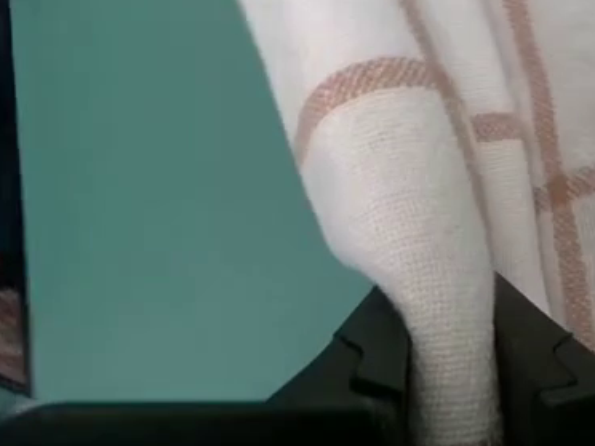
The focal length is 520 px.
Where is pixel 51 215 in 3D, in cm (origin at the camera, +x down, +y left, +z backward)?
(-0.5, 15.1, -35.2)

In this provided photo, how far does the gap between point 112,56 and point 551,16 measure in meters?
0.236

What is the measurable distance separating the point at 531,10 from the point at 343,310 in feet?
0.411

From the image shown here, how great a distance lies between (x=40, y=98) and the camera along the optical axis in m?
0.355

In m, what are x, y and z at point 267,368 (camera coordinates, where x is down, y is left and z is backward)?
(0.063, 0.012, -0.234)

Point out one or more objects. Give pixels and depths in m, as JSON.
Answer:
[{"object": "roll", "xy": [583, 111], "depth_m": 0.138}]

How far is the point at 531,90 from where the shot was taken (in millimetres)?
146

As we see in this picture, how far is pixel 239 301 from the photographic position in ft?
0.802

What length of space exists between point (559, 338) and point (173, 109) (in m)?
0.231

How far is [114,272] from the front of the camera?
12.24 inches

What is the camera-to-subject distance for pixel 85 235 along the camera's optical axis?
0.327 metres

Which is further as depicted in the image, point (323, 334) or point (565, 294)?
point (323, 334)

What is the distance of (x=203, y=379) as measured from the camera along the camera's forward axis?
263 millimetres

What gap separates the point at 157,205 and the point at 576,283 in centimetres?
20.9

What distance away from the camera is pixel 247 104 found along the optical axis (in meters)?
0.233

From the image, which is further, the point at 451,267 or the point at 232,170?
the point at 232,170

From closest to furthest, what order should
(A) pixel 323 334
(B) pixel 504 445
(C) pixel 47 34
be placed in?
(B) pixel 504 445 < (A) pixel 323 334 < (C) pixel 47 34

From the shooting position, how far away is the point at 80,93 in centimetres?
32.3
